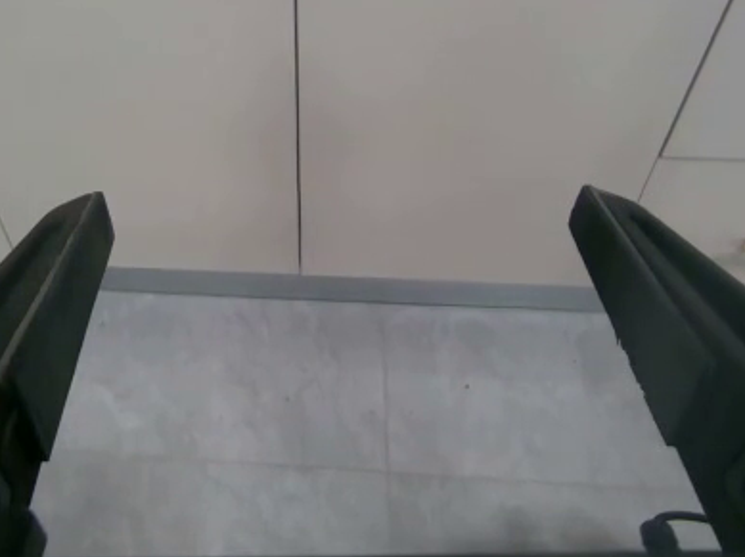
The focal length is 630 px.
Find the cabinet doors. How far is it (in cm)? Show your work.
Pixel: (493, 79)
Edges: (301, 85), (686, 85)
Apparent span = 686 − 301 = 385 px
Actual span ≈ 40.1 cm
Depth = focal length × actual span / apparent span = 630 × 40.1 / 385 = 65.6 cm
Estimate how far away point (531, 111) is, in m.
0.673
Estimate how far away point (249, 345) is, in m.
0.932
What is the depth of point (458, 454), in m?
0.797
